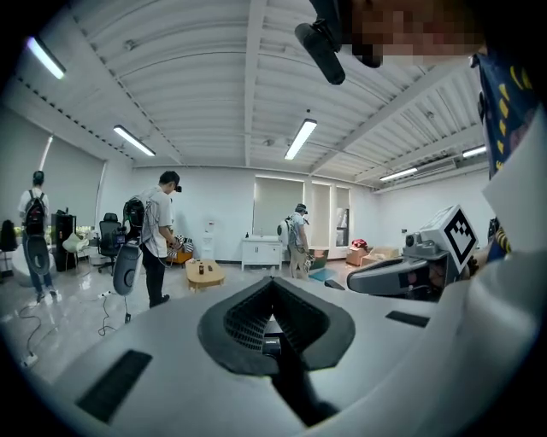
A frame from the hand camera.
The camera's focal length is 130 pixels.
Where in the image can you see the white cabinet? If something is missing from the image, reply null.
261,251
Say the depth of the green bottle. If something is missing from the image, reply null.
null
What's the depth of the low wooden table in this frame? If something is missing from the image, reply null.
Approx. 1.46m
